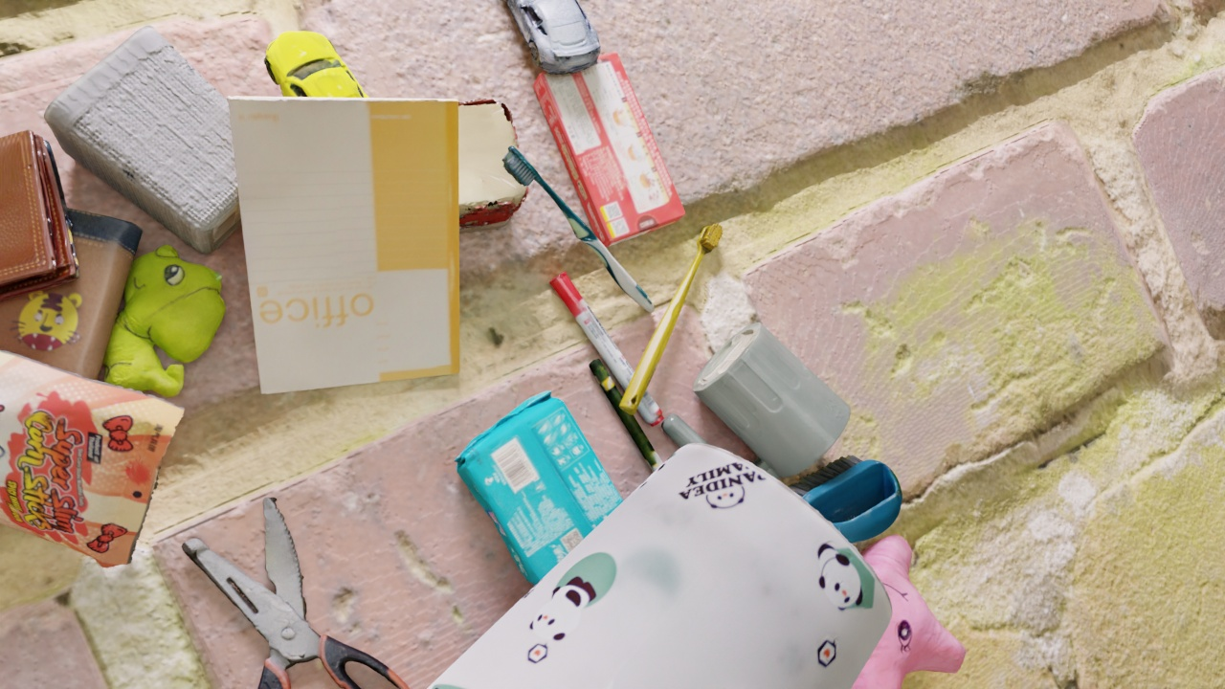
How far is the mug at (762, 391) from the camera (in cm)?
72.1
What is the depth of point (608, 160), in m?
0.725
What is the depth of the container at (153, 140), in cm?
59.3
